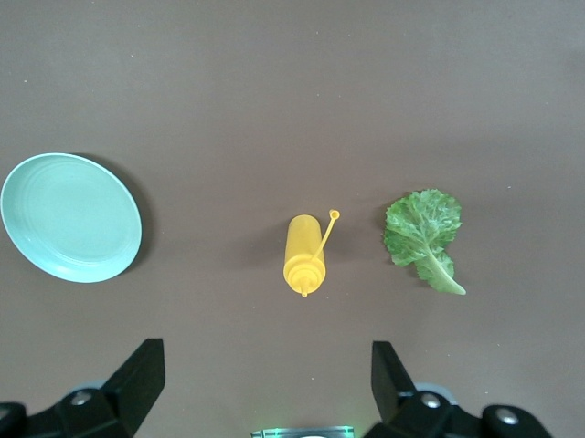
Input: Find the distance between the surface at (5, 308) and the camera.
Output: Maybe 0.586 m.
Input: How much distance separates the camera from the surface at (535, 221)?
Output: Around 0.519 m.
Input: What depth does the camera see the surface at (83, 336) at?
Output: Somewhere near 0.604 m.
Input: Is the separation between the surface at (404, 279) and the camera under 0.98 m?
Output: yes
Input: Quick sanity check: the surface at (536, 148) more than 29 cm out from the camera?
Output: yes
